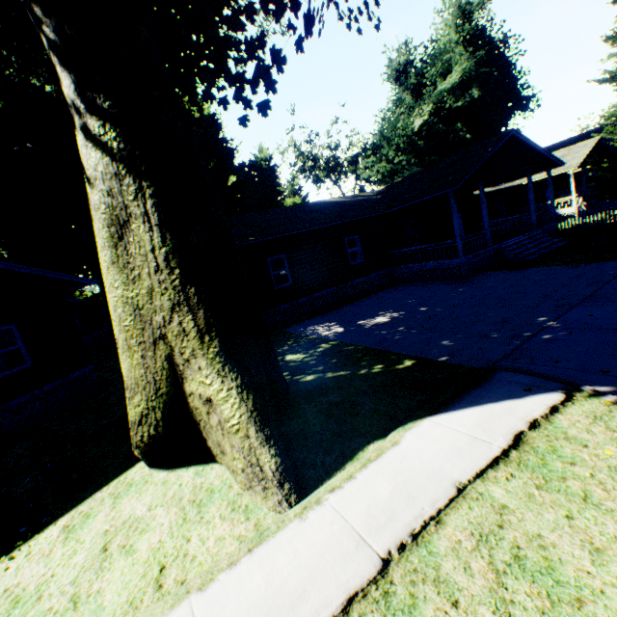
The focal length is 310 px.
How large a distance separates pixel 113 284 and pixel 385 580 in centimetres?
612

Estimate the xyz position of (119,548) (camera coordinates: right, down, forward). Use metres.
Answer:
(-2.67, 3.38, 4.35)

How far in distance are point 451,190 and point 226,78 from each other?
12.2 m

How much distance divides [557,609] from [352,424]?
11.7ft

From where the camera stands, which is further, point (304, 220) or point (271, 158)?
point (271, 158)

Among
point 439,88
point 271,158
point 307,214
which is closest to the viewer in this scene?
point 307,214

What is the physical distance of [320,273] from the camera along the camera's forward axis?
17.0 meters

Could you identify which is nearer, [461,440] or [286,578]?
[286,578]

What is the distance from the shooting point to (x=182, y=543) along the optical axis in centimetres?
414

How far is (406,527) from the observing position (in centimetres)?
342

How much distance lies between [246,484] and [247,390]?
53.5 inches

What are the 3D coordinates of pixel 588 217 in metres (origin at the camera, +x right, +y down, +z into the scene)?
(18.13, -5.90, 19.97)

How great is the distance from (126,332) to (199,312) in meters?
1.72

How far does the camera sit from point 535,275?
12.8 metres

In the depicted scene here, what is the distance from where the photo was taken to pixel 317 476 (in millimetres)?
4695

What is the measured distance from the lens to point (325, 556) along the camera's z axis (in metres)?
3.34

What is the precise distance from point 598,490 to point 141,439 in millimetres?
6802

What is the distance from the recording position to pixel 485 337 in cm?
802

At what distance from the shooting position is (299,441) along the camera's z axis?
5.72 meters

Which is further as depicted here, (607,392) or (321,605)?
(607,392)

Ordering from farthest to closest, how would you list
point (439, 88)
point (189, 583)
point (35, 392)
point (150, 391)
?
point (439, 88)
point (35, 392)
point (150, 391)
point (189, 583)

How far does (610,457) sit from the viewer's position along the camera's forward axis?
142 inches

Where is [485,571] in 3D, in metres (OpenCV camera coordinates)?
(1.61, 2.39, 2.81)
